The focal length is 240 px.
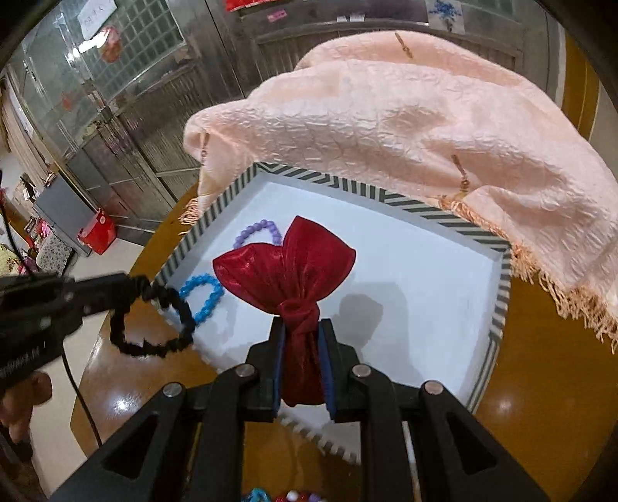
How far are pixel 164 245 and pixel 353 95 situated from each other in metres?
0.340

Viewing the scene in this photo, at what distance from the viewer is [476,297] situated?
17.8 centimetres

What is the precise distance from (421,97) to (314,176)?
0.587ft

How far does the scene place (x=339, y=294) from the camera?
21.8cm

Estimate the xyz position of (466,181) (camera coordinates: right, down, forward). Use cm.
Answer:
(20.3, -10.0, 22.2)

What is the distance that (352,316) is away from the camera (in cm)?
20.4

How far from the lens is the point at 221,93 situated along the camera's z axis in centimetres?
54.3

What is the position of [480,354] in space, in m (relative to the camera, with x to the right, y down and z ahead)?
(0.155, 0.077, 0.147)

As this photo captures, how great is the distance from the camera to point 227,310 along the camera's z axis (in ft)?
0.775

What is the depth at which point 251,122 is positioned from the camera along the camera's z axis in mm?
272

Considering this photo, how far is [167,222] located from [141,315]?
0.554ft

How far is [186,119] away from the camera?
66.7 centimetres

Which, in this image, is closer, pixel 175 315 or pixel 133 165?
pixel 175 315

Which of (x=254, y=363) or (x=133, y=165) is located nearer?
(x=254, y=363)

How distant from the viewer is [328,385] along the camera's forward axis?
7.6 centimetres

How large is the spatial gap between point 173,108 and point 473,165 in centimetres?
90.5
